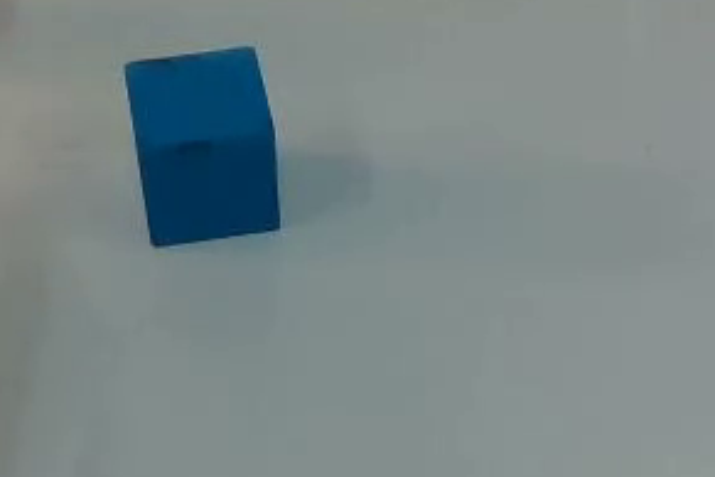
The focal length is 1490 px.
Prompt: Let's figure out how wide the blue cube at pixel 202,148 is.
Response: Roughly 0.049 m.

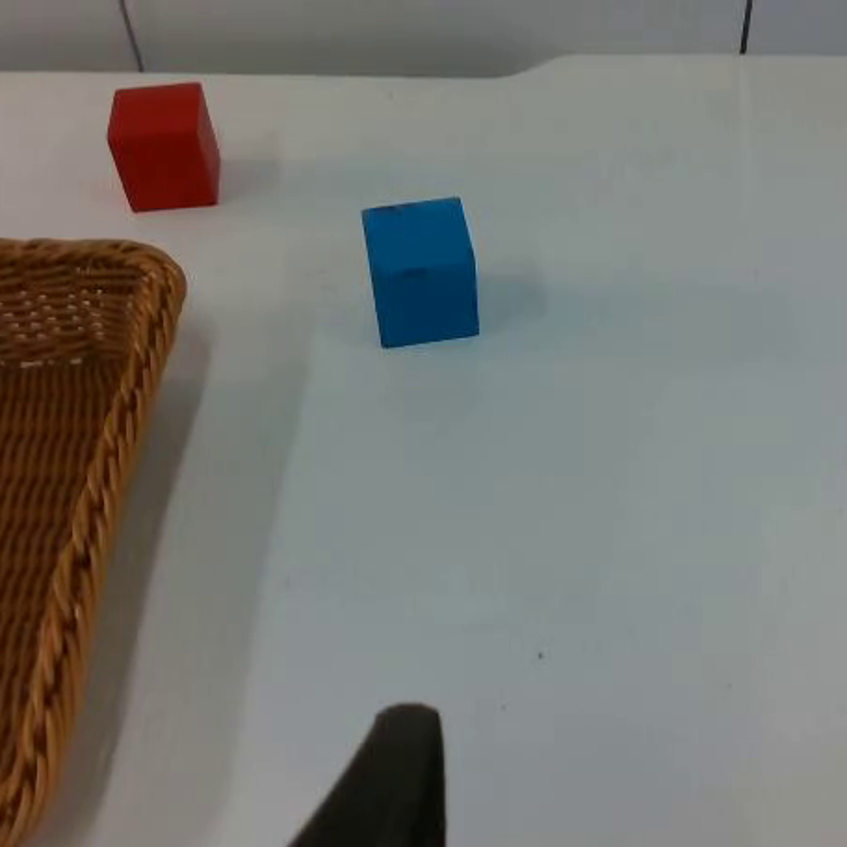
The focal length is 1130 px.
Prompt: Let's figure out how wide the red cube at pixel 162,147 is.
Response: Roughly 0.057 m.

